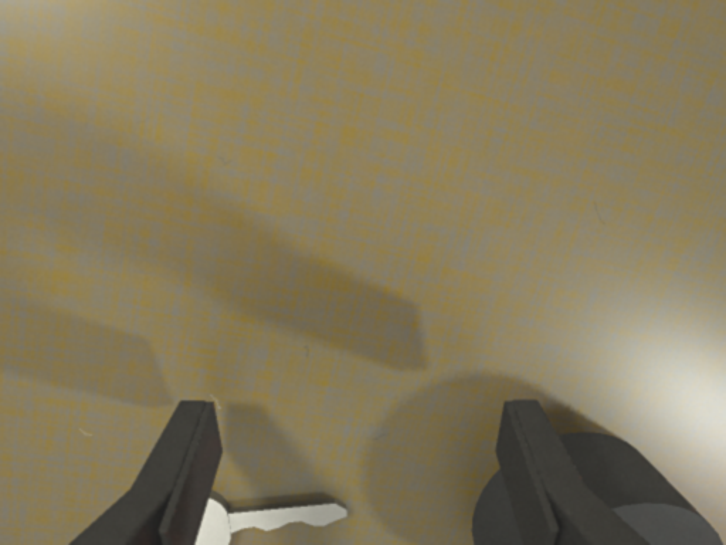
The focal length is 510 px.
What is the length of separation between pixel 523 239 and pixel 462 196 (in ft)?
0.060

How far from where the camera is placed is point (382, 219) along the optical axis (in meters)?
0.111

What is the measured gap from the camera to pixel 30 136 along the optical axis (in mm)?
98

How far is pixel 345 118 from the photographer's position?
10.4 centimetres

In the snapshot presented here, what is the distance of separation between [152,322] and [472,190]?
77 mm

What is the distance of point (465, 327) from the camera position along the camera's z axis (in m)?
0.122

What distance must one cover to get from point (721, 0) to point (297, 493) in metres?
0.148

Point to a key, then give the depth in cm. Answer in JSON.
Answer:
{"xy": [263, 517], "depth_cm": 13.0}

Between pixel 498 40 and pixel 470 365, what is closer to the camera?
pixel 498 40

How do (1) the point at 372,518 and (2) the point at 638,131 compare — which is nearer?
(2) the point at 638,131

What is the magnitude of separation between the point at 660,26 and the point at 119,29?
4.24 inches

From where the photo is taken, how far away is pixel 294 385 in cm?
12.2

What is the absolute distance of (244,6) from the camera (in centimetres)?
9.5

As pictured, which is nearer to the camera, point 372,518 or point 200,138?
point 200,138

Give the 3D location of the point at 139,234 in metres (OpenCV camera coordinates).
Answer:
(-0.047, -0.008, 0.106)

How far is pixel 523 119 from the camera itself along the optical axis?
108mm

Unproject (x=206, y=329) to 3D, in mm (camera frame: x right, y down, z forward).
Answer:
(-36, 13, 115)

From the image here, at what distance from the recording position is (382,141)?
0.106 meters
